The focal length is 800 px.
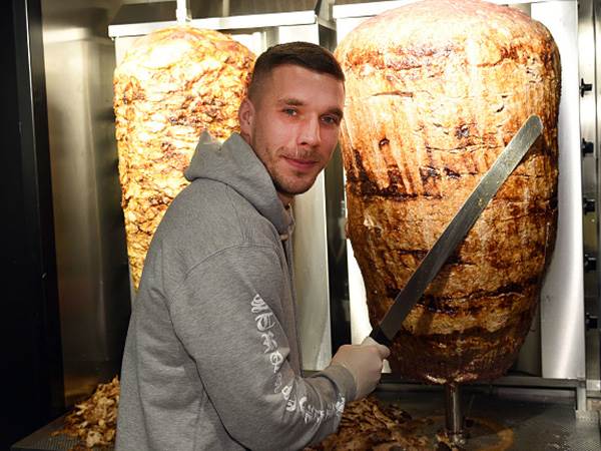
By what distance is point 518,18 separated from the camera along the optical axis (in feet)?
7.45

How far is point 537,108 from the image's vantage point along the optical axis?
2.22 meters

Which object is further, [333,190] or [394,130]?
[333,190]

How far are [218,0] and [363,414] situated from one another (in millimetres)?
1647

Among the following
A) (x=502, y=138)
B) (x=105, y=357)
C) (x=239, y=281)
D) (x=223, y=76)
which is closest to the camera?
(x=239, y=281)

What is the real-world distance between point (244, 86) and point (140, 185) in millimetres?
487

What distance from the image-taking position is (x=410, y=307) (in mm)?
2039

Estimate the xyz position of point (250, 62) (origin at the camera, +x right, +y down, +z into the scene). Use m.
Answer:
(-0.17, -0.56, 2.78)

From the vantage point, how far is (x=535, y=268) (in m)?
2.32

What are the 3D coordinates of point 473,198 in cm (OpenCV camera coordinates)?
(46, -7, 212)

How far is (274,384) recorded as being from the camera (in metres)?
1.42

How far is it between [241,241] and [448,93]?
1005 mm

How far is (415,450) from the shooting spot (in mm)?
2443

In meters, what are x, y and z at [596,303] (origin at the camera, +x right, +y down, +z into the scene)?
(0.98, 0.26, 2.67)

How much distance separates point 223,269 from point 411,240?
99 cm

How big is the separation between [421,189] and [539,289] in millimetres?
510

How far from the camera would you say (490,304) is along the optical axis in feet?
7.51

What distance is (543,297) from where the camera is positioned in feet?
8.85

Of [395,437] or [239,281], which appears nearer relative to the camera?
[239,281]

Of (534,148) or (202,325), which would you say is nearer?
(202,325)

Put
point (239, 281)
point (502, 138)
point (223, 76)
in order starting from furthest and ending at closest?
point (223, 76) > point (502, 138) > point (239, 281)

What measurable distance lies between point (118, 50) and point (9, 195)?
28.6 inches

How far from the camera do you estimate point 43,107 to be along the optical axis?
2.85m
